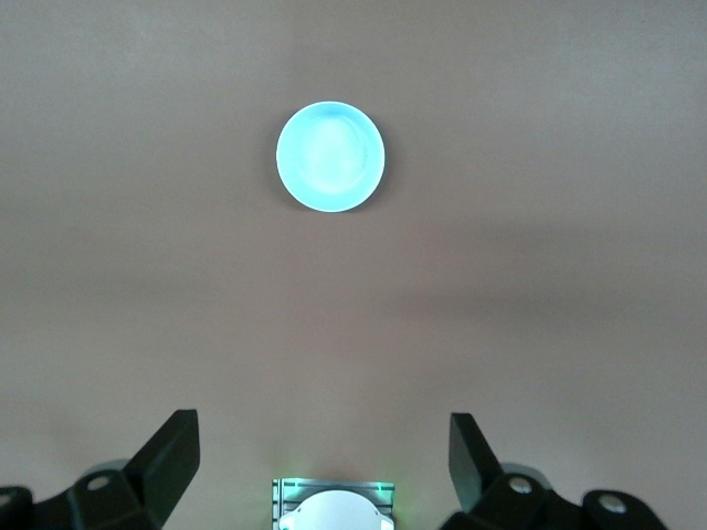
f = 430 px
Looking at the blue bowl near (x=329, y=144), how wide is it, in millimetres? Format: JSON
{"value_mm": 121}
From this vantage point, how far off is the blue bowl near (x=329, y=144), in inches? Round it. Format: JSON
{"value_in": 20}
